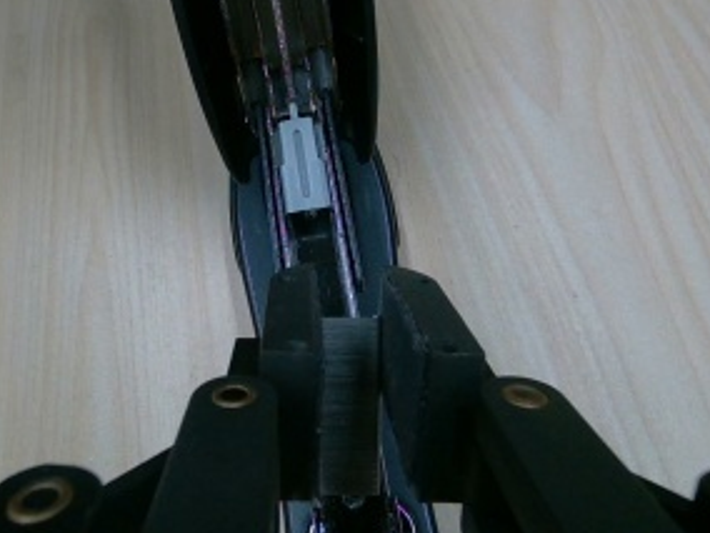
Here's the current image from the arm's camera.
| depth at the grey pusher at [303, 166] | 0.148 metres |
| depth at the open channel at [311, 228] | 0.149 metres |
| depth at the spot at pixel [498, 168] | 0.195 metres |
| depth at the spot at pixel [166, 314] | 0.178 metres |
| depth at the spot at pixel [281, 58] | 0.149 metres |
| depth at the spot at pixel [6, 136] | 0.204 metres |
